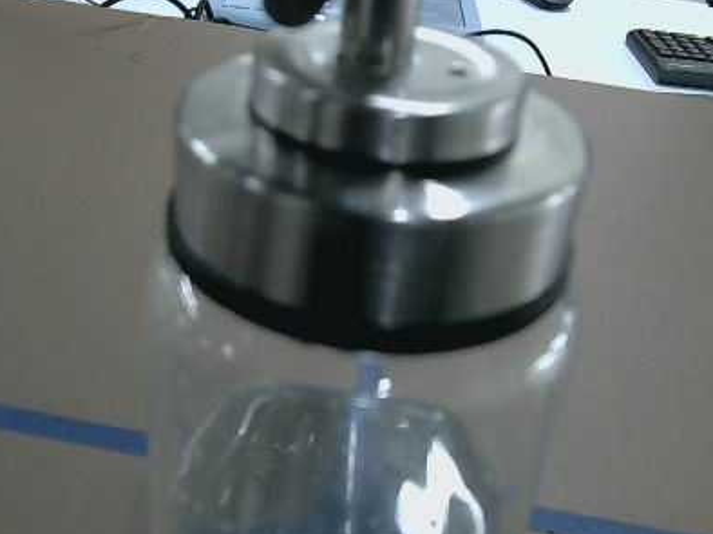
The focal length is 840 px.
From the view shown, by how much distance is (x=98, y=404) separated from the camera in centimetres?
28.4

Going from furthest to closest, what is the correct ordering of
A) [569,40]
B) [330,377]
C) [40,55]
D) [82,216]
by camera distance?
[569,40] > [40,55] > [82,216] > [330,377]

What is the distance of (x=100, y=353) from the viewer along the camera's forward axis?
0.305 metres

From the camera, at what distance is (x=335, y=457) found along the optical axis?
154 mm

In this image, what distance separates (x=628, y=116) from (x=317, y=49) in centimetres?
49.8

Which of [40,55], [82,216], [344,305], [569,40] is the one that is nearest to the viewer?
[344,305]

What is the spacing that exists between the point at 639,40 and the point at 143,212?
0.766 m

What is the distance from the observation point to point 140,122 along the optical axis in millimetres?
464

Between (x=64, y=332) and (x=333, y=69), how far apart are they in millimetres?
248

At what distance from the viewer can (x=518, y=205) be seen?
0.296ft

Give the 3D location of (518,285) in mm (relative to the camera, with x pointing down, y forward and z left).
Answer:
(2, 94, -18)

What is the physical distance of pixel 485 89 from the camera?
0.094 meters

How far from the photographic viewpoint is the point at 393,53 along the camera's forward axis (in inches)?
3.75

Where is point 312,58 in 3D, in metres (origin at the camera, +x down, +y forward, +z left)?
(-0.024, 0.095, 0.005)

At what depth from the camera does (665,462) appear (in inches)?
11.60

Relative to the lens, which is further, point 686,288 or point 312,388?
point 686,288

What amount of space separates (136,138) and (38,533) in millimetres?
255

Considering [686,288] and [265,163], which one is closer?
[265,163]

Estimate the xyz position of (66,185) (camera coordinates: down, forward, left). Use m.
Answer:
(-0.039, 0.400, 0.140)

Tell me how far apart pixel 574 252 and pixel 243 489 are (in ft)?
0.923

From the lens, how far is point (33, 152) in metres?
0.421

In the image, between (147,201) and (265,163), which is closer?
(265,163)
